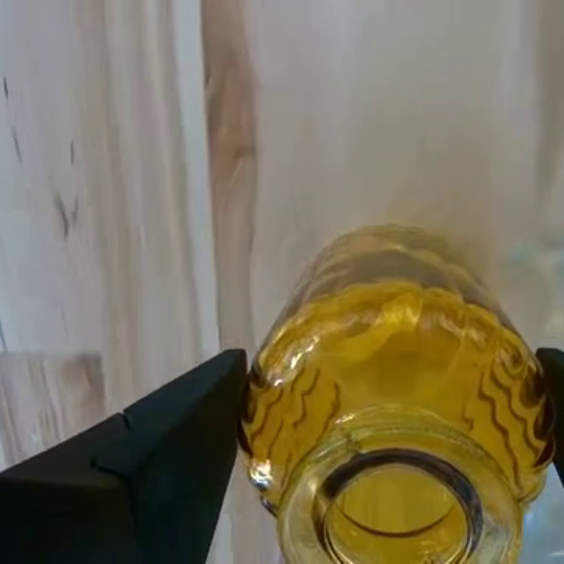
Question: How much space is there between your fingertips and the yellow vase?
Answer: roughly 2.6 cm

